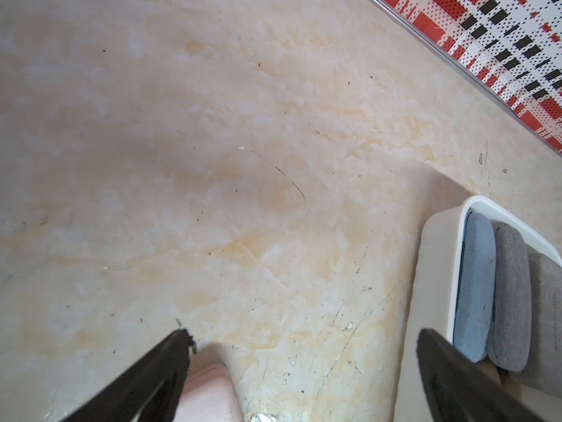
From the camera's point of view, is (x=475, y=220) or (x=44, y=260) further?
(x=475, y=220)

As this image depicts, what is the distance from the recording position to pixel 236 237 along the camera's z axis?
0.775ft

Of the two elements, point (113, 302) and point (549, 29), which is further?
point (549, 29)

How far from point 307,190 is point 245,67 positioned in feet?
0.485

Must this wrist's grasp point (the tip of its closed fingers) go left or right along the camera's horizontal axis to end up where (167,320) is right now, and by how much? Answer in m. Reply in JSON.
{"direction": "left", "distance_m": 0.101}

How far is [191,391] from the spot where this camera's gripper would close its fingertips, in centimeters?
13.3

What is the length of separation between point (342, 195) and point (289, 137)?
91 millimetres

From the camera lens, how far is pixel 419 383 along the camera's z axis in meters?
0.238

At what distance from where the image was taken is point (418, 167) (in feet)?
1.123

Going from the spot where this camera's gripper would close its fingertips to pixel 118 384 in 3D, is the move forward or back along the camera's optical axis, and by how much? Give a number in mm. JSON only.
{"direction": "back", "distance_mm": 24}

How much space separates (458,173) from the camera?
374 mm

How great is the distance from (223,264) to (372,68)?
0.332m

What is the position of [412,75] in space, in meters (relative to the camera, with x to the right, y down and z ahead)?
(0.219, -0.211, 0.373)

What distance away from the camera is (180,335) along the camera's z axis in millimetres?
95

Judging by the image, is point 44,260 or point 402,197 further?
point 402,197

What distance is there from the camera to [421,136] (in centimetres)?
35.6

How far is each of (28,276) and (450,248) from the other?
382 millimetres

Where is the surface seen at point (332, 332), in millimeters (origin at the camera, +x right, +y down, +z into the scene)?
(57, 123, 254)

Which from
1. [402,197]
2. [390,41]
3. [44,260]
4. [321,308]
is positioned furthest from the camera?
[390,41]

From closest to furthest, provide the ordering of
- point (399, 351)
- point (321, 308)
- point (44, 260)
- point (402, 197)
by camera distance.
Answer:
point (44, 260), point (321, 308), point (399, 351), point (402, 197)

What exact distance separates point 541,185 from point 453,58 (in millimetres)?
326

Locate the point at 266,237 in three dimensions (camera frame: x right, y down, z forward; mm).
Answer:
(-14, 25, 246)

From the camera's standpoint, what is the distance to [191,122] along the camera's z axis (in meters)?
0.240

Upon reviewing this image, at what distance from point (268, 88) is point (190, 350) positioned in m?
0.260

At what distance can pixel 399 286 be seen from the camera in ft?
0.963

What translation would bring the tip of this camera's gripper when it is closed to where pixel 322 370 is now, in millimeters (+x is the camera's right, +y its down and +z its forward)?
(36, 105, 148)

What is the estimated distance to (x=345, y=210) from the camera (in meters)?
0.285
